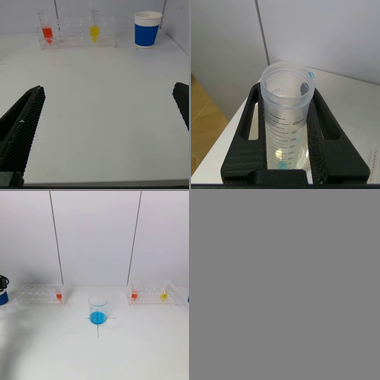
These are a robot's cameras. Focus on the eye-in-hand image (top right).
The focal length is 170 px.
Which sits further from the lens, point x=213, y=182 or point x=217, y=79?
Point x=217, y=79.
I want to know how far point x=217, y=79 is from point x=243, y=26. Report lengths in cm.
Around 35.5 centimetres.
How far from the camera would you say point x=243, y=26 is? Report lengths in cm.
Around 32.5 centimetres.
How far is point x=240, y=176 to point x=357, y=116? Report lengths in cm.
Around 23.7 centimetres.
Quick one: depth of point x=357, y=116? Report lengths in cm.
Around 26.6 centimetres.
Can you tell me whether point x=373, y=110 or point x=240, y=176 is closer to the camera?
Point x=240, y=176.
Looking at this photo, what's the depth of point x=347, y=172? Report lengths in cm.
Around 6.6 centimetres.
